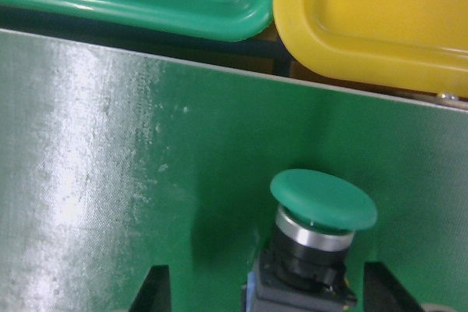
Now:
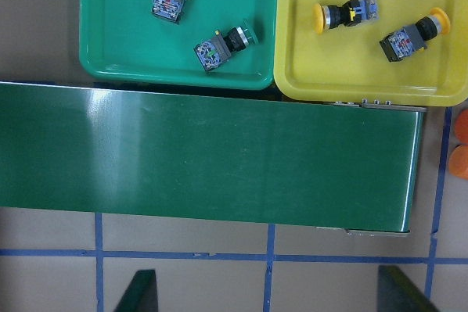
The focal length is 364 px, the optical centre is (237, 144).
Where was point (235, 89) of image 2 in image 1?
[181, 37]
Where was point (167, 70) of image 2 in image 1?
out of view
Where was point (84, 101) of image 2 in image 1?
out of view
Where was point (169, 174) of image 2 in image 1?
out of view
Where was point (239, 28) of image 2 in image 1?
out of view
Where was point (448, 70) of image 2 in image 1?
out of view
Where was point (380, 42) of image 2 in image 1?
out of view
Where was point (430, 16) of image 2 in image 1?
out of view
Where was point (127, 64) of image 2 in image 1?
out of view
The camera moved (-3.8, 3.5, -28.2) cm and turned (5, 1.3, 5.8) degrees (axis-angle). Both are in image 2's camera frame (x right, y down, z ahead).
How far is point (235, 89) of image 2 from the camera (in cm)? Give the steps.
Same point in image 1: (181, 37)
Lens distortion: small
With the camera's turn undone = (181, 37) rotated by (-5, -1.3, -5.8) degrees = (165, 77)
Parallax in x = 165 − 235 = -70 px
Pixels from centre = 165 − 237 = -72 px
Depth = (focal length × move right − pixels from centre × move ahead) ÷ parallax = (364 × (-3.8) − (-72) × (-28.2)) ÷ (-70) = (-1383.2 − 2030.4) ÷ (-70) = -3413.6 ÷ (-70) = 48.8 cm
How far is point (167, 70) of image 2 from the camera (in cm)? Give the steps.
Same point in image 1: out of view, so can't triangulate
Depth by eye ≈ 47.7 cm
